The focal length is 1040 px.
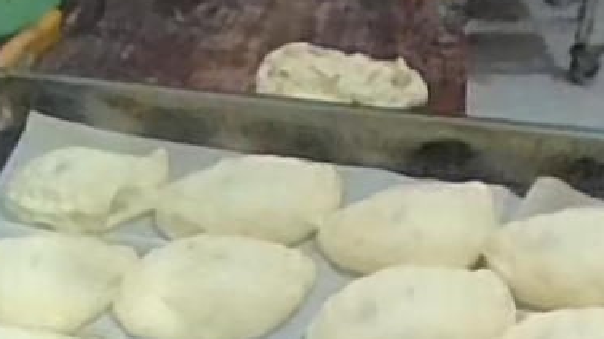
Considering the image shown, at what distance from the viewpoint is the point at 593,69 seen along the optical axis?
8.210 ft

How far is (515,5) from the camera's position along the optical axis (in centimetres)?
217.1

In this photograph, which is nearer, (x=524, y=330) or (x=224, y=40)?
(x=524, y=330)

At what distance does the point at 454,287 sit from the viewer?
0.690m

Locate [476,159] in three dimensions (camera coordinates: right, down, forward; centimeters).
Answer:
(13.1, -0.7, 81.8)

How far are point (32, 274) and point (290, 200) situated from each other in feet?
0.644

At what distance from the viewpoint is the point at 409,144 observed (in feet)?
2.704

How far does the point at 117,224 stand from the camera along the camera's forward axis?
0.758 m

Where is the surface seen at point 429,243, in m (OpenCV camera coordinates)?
(0.086, 0.051, 0.731)

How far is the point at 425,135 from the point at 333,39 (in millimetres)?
225

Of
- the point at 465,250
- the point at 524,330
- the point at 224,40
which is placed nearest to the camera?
the point at 524,330

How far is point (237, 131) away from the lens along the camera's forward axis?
2.740 ft

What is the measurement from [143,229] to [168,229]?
0.021 metres

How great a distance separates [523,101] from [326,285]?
165.9 cm

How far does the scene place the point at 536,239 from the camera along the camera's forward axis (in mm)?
747

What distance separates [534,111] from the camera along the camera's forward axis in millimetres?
2335

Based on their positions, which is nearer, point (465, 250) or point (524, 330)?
point (524, 330)

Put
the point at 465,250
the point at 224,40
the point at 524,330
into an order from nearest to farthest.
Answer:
the point at 524,330 → the point at 465,250 → the point at 224,40

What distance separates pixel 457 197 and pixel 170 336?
0.237m

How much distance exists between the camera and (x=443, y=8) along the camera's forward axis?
106.2cm

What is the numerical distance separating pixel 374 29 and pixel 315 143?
193 mm

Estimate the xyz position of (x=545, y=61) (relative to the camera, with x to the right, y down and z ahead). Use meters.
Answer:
(0.478, -0.212, 2.175)

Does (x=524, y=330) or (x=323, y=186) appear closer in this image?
(x=524, y=330)
